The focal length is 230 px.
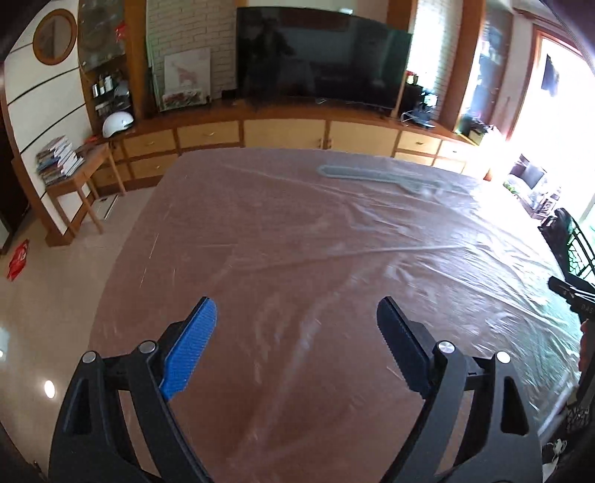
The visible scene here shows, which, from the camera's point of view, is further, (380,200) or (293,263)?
(380,200)

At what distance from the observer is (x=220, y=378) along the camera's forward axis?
0.121 m

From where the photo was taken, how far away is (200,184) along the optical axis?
252 mm

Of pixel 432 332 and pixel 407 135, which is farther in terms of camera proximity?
pixel 407 135

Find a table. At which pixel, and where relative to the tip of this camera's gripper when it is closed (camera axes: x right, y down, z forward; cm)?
(260,230), offset (-3.1, -4.6, 7.7)

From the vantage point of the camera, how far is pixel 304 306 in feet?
0.529

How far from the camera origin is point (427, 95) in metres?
1.354

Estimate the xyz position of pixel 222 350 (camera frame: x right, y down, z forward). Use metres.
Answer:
(-0.048, 0.071, 0.134)

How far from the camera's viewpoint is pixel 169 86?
1305 mm

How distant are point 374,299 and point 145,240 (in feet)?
0.702

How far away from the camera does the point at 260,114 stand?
1305mm

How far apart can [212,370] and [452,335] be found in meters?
0.185

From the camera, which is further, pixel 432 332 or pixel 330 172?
pixel 330 172

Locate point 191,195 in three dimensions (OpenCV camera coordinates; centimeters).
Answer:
(-11.8, -5.4, 23.7)

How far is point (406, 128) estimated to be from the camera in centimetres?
144.6

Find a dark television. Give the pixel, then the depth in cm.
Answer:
(320, 56), 117.1 cm

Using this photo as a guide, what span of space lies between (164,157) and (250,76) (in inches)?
32.52

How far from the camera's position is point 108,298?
0.471 ft

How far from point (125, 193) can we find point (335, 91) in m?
1.807
